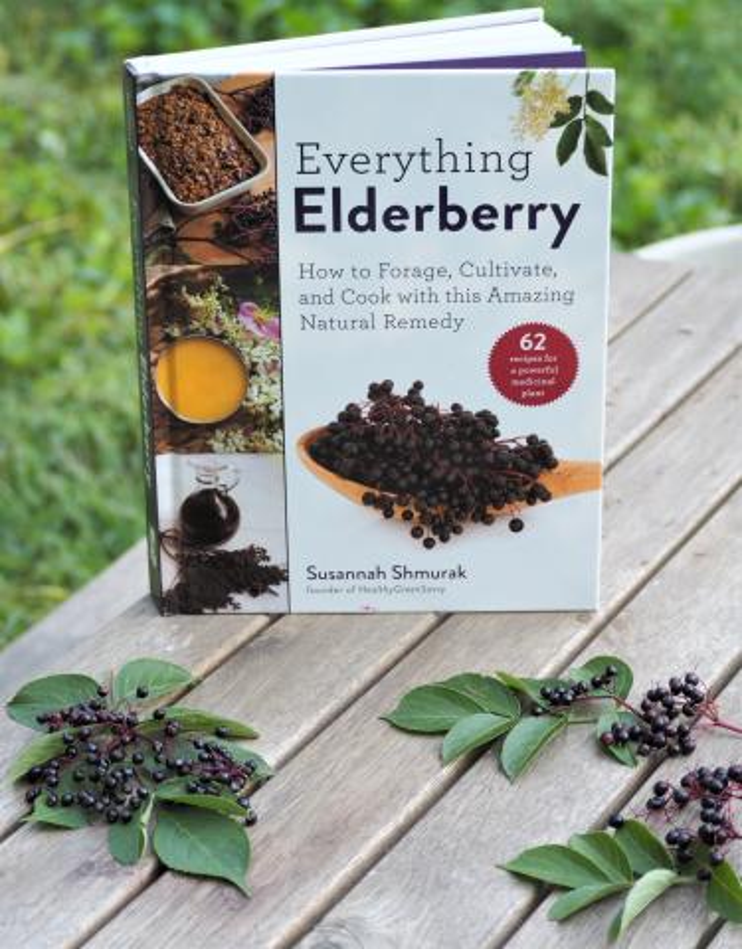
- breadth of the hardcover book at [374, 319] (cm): 19
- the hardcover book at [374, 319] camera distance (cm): 111
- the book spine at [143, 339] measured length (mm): 218
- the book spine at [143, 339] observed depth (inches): 44
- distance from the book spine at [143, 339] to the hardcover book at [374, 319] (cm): 10
